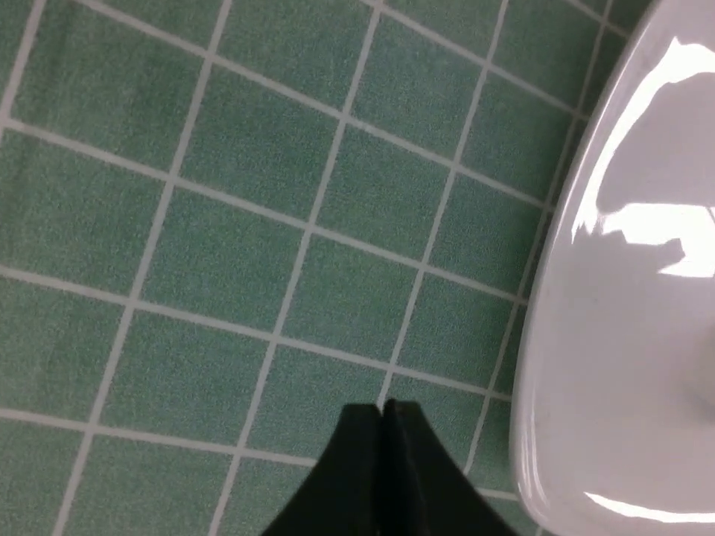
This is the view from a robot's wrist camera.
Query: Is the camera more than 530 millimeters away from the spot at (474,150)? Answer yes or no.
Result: No
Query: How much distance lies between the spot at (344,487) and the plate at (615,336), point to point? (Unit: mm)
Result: 226 millimeters
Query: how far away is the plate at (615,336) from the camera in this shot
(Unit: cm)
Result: 28.3 centimeters
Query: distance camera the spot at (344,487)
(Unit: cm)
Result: 8.5 centimeters
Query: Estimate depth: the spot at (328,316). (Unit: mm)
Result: 232 millimeters
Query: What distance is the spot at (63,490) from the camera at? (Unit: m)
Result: 0.197 meters
